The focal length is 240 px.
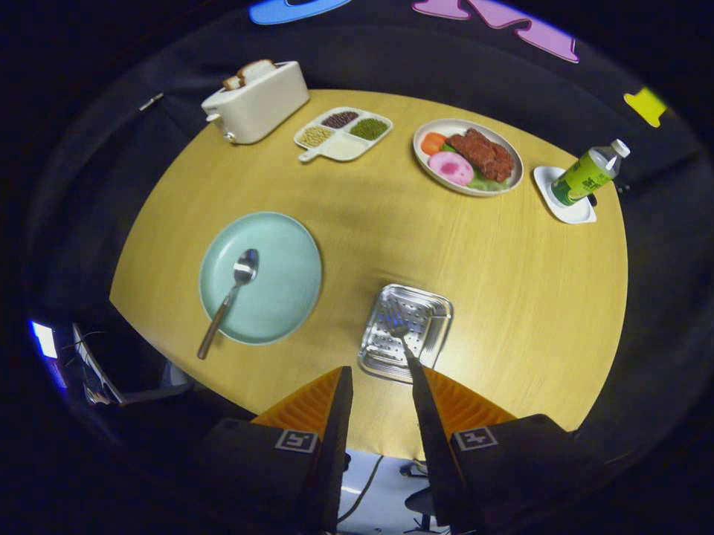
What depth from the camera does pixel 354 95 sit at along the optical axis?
0.46 meters

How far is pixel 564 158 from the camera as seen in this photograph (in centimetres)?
34.4

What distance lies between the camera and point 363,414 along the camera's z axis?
27.6 centimetres

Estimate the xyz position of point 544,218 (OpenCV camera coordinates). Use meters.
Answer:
(0.312, -0.100, 0.314)

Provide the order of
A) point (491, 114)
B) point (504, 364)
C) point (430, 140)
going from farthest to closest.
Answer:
point (491, 114) > point (430, 140) > point (504, 364)

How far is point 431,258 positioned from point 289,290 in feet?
0.66

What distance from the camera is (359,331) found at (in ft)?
1.01

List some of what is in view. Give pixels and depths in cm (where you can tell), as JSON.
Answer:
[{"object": "white toaster", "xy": [257, 102]}, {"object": "small white square coaster", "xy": [579, 213], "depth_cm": 29.6}, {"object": "wire cutlery holder", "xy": [406, 332]}, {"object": "pale green plate", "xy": [281, 297], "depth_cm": 32.7}, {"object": "divided white dish", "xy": [343, 132], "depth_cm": 39.5}, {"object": "green bottle", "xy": [587, 173]}]

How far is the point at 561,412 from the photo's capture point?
0.717 feet

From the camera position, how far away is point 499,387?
0.26 meters

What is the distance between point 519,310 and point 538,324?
43 millimetres

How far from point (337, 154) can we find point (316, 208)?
0.407ft

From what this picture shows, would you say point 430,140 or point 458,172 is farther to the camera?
point 430,140

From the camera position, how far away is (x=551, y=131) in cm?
36.5

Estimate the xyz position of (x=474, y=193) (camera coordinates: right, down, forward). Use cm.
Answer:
(17.6, -13.2, 32.5)

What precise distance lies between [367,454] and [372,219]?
0.41 metres

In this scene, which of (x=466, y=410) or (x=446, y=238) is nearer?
(x=466, y=410)

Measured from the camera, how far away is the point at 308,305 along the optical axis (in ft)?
1.01
